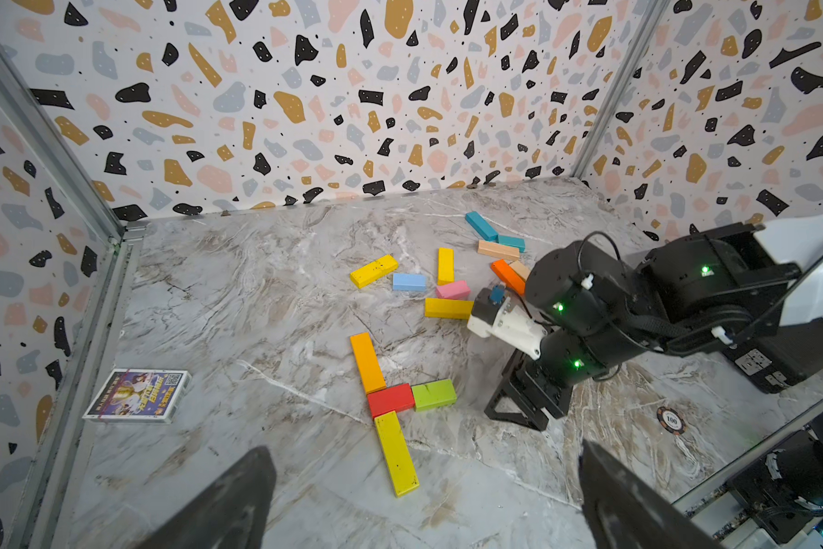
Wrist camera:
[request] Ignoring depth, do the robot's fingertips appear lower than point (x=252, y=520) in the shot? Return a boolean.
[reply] false
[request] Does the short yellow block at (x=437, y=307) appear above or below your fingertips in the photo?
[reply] above
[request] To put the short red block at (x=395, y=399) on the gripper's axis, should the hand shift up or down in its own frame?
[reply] down
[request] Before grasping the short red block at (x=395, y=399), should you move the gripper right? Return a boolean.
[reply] false
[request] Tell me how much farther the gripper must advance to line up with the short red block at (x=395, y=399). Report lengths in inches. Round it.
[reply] 10 inches
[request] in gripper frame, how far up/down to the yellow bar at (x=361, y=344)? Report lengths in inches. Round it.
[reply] 8 inches down
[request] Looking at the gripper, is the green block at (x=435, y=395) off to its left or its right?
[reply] right
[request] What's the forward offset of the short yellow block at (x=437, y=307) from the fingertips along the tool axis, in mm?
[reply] 394 millimetres
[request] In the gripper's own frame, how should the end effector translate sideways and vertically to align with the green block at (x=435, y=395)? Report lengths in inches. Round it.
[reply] 1 inch right; 9 inches down
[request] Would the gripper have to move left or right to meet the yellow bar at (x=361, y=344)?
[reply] left
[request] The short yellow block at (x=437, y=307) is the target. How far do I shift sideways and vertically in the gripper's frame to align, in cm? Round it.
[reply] 2 centimetres right; 18 centimetres down
